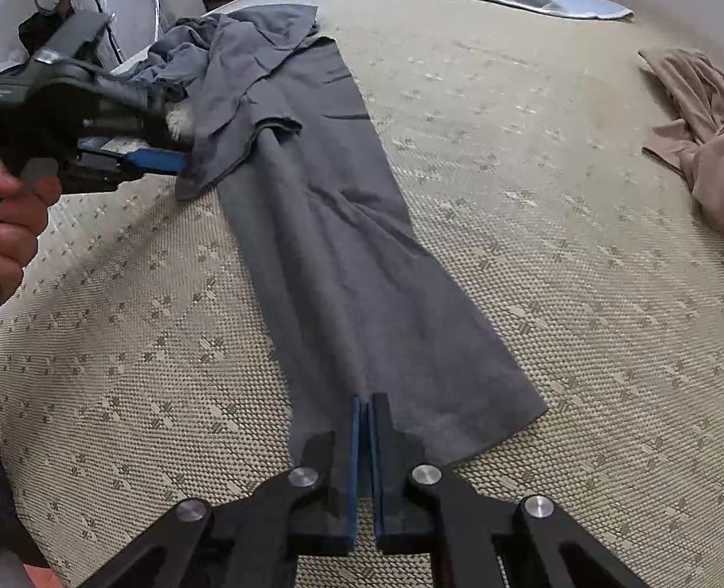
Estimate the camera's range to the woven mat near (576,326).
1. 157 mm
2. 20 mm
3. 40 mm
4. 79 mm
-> 1
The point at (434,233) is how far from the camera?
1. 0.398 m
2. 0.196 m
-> 2
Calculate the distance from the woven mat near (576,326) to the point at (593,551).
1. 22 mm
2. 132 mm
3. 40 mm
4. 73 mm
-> 2
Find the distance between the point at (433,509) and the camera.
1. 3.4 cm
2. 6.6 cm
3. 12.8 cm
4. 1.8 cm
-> 2
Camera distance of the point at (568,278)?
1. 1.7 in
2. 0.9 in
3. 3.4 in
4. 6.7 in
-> 4
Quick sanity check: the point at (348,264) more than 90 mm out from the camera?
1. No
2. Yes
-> 2
